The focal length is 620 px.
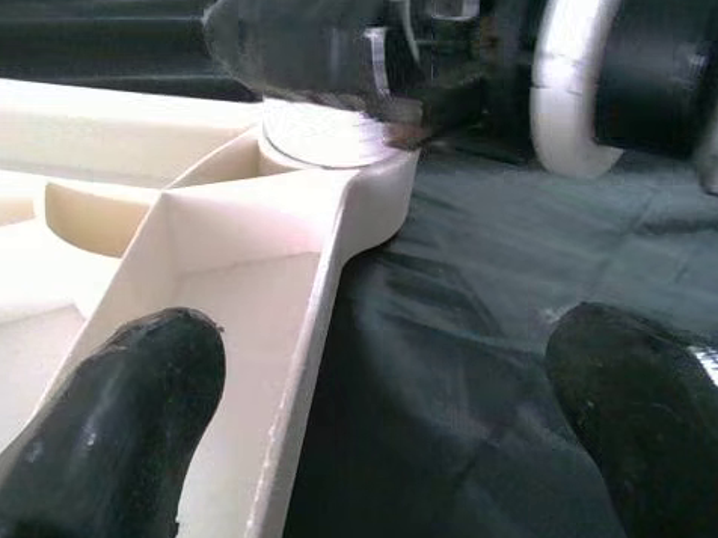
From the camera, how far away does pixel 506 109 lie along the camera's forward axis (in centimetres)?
13.6

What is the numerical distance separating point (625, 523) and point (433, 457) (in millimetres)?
100

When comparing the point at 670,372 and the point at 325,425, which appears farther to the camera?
the point at 325,425

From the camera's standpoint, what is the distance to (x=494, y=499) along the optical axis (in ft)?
0.542

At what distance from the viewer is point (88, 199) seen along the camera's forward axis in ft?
0.637

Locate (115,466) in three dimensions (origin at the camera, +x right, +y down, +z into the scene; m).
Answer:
(-0.025, 0.020, 0.060)

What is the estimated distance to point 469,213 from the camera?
25.9cm

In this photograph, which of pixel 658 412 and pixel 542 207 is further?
pixel 542 207

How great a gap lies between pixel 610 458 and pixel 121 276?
13.3cm

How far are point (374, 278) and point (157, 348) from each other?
0.507ft

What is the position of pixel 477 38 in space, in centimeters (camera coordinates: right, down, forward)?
(2.5, -4.8, 13.0)

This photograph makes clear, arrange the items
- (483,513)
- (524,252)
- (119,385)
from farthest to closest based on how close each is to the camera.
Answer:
(524,252), (483,513), (119,385)

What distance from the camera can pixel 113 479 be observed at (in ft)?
0.193

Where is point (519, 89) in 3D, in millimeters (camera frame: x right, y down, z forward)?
(34, -38, 131)

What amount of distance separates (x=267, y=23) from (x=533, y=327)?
0.131 metres

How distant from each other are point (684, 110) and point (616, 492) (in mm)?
78

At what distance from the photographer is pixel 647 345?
76mm

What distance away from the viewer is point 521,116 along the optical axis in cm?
13.6

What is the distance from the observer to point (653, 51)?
119mm

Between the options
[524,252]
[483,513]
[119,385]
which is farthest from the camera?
[524,252]

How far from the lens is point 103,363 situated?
7.1 centimetres

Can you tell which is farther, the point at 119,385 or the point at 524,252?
the point at 524,252

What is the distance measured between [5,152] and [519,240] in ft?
0.664
